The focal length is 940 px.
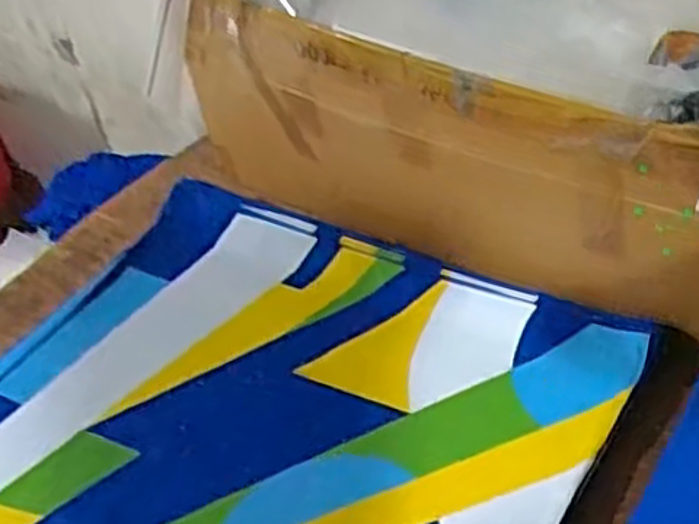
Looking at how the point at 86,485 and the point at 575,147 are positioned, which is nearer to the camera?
the point at 575,147

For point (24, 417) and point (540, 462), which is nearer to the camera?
point (540, 462)

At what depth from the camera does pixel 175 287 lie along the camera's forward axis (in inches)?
41.36

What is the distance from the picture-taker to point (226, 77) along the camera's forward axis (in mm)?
1048

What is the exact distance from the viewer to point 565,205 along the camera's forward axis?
2.705 feet

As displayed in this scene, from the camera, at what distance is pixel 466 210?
3.025 ft

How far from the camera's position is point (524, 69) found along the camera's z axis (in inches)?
29.96

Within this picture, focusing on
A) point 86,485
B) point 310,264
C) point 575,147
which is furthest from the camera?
point 310,264

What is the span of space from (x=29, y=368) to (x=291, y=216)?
1.016 feet

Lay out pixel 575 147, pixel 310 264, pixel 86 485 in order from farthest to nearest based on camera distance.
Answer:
pixel 310 264, pixel 86 485, pixel 575 147

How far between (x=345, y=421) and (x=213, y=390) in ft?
0.458

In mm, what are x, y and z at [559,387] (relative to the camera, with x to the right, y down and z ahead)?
(190, 114, 829)

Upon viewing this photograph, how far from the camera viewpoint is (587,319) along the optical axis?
34.20 inches

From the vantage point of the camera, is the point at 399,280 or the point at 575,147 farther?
the point at 399,280

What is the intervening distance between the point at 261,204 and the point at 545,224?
392mm

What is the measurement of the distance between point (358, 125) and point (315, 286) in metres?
0.171

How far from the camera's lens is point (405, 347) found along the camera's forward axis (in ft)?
2.945

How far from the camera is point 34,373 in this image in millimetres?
997

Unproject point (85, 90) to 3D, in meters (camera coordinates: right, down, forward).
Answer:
(-0.400, -0.273, 1.702)

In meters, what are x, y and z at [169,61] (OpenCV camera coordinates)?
(-0.159, -0.190, 0.987)

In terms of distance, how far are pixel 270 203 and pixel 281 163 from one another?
5.9 centimetres

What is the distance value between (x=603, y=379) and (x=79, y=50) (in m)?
1.100

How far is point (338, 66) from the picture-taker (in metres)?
0.891
